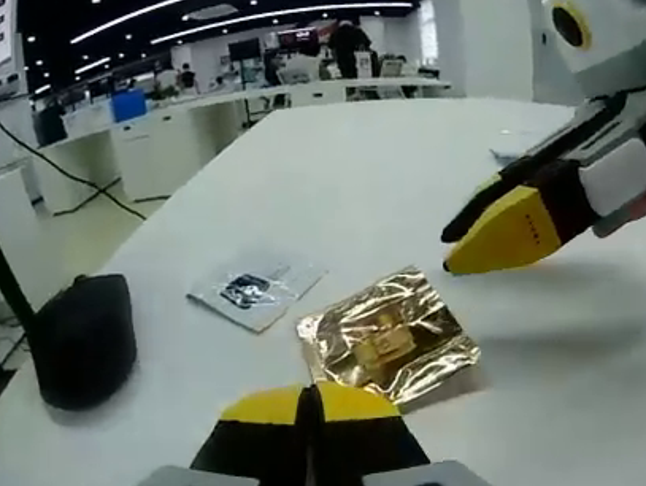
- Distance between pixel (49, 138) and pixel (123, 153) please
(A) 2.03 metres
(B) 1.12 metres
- B
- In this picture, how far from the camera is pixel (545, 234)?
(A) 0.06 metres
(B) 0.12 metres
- B
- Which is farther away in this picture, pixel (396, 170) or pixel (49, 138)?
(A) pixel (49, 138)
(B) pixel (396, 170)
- A
